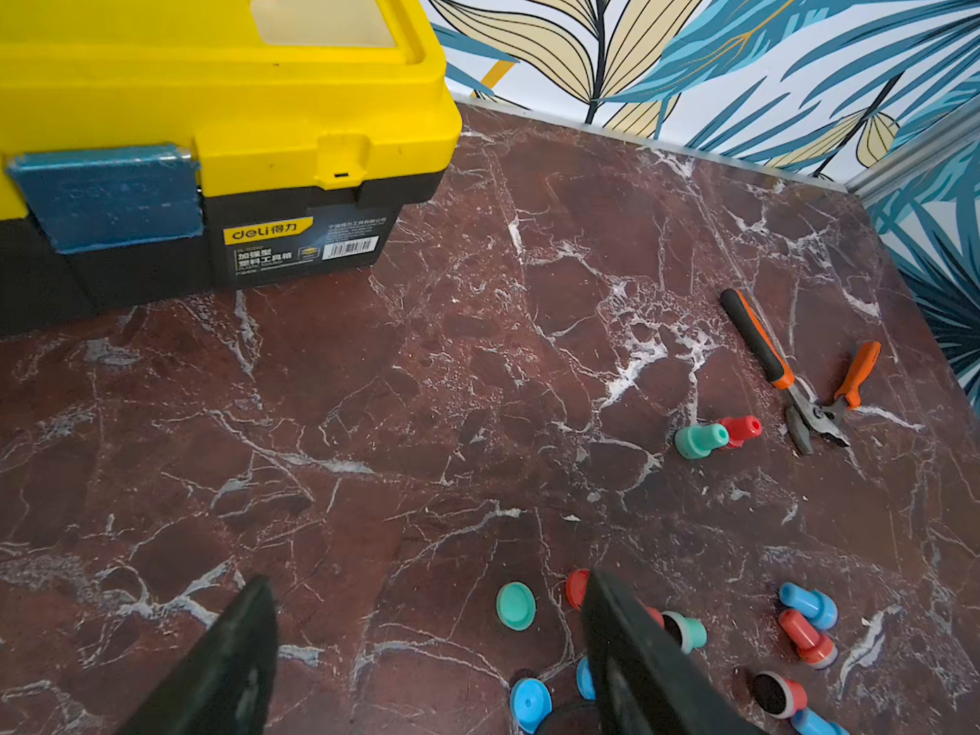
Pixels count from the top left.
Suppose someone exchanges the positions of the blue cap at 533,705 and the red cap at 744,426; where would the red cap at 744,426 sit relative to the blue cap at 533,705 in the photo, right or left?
left
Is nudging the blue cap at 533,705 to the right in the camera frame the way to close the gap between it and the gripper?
no
